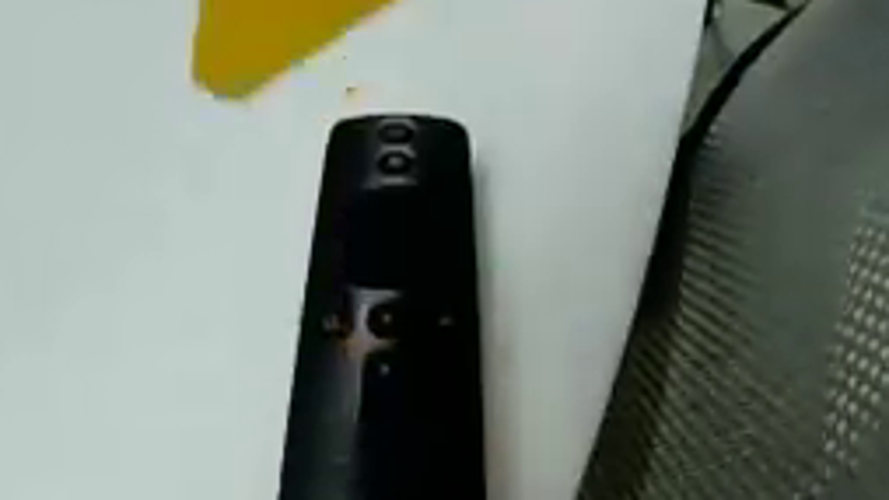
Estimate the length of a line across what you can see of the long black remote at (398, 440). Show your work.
Real size ≈ 3.4 cm
Edge pixels: (288, 440), (481, 440)
Apparent size = 481 − 288 = 193 px
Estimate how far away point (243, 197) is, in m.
0.198
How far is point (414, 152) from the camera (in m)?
0.169
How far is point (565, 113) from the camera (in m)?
0.222
